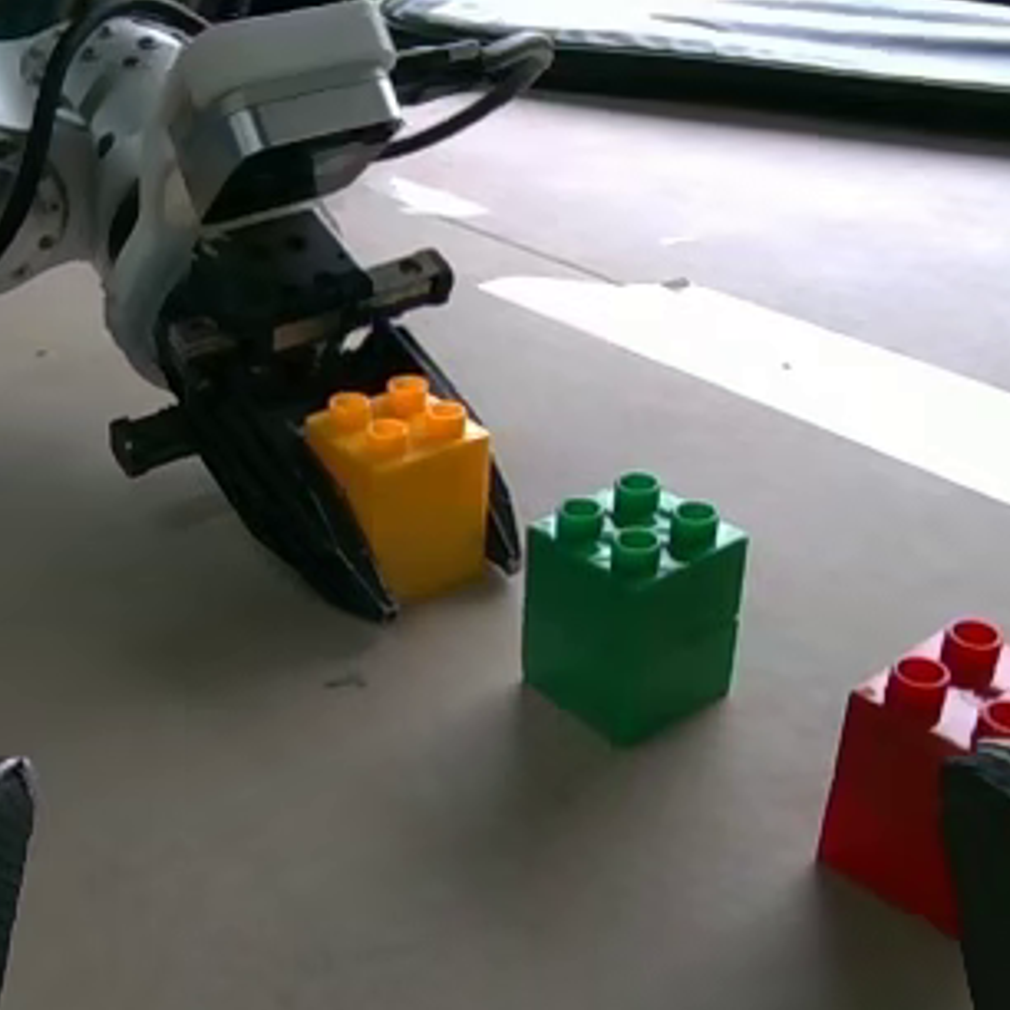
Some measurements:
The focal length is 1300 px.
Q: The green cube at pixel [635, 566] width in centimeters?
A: 4.2cm.
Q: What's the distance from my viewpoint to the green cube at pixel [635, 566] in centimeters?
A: 24.0cm.
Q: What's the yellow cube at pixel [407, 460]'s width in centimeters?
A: 3.6cm.
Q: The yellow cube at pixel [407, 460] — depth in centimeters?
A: 29.8cm.
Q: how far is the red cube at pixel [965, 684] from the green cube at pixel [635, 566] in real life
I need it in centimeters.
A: 6.1cm.
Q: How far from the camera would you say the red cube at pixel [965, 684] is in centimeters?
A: 20.8cm.
